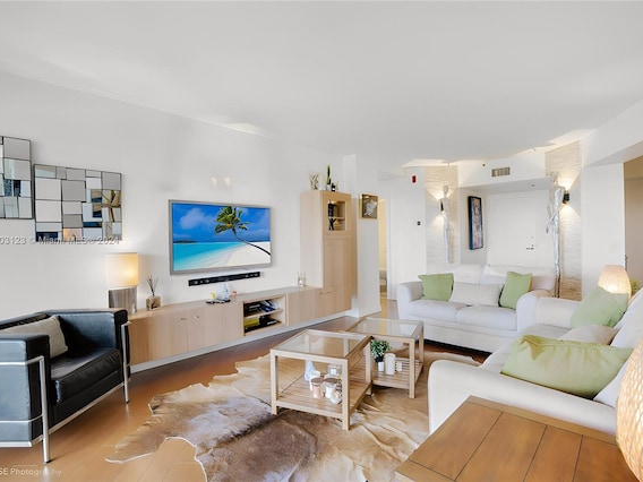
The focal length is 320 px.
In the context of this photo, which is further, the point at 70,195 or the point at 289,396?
the point at 70,195

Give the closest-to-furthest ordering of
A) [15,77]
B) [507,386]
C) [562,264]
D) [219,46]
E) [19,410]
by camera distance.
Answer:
[507,386] → [19,410] → [219,46] → [15,77] → [562,264]

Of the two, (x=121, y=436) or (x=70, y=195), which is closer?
(x=121, y=436)

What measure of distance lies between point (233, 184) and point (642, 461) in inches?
157

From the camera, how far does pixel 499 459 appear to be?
0.87 meters

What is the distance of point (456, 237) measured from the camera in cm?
619

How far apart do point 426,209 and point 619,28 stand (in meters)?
4.18

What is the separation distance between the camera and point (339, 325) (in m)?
4.73

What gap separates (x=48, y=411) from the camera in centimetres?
196

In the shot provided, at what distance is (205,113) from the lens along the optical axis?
350 cm

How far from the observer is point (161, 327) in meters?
3.07

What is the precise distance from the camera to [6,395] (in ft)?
6.14

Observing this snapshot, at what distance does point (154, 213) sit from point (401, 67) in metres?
2.71

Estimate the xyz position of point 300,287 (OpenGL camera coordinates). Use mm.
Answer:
(-278, -649, -4491)

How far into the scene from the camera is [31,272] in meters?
2.71

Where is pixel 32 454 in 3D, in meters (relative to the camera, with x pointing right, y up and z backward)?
(-1.74, -1.29, -2.05)

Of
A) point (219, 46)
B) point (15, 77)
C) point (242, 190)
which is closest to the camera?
point (219, 46)

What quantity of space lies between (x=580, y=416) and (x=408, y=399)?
5.13 ft

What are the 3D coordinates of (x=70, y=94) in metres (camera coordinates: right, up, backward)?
(-2.17, 1.27, -2.92)

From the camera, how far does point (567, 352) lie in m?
1.29

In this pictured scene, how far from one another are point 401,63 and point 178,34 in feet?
5.12

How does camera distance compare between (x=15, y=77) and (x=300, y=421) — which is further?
(x=15, y=77)

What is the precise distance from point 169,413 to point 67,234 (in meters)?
1.75
